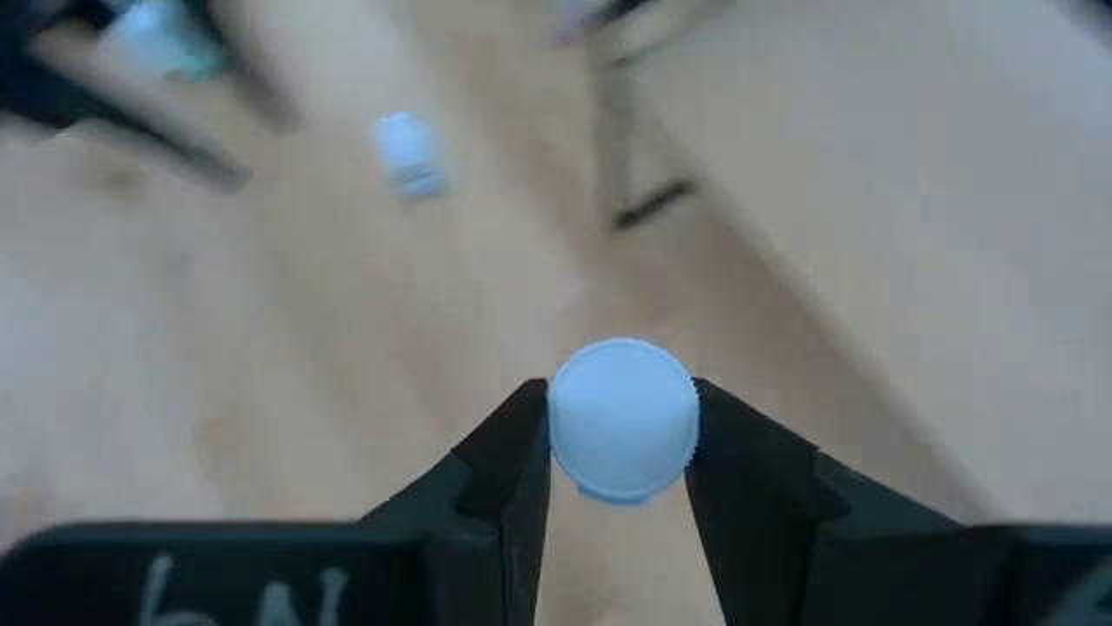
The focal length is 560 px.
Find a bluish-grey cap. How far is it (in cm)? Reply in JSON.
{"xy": [621, 418], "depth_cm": 9.3}
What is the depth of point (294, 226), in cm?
42.0
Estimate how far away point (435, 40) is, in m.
0.465
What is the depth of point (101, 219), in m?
0.434
